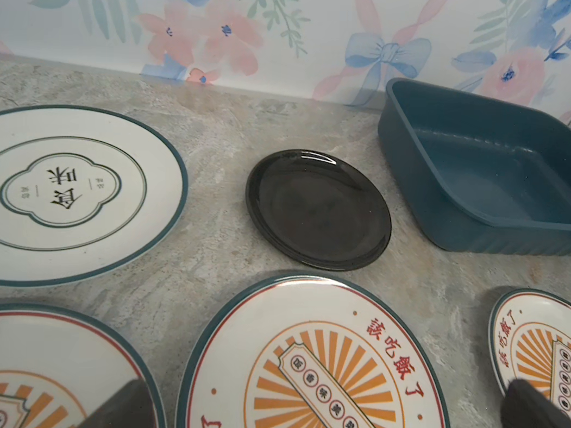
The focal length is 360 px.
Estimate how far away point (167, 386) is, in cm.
23.0
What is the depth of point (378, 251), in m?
0.342
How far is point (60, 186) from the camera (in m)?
0.291
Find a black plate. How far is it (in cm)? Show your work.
Pixel: (319, 213)
Edge pixels: (249, 175), (387, 244)
Apparent size = √((387 - 249)² + (244 - 175)²) = 154 px
True size ≈ 14.7 cm
Depth = focal length · true size / apparent size = 360 · 14.7 / 154 = 34.4 cm
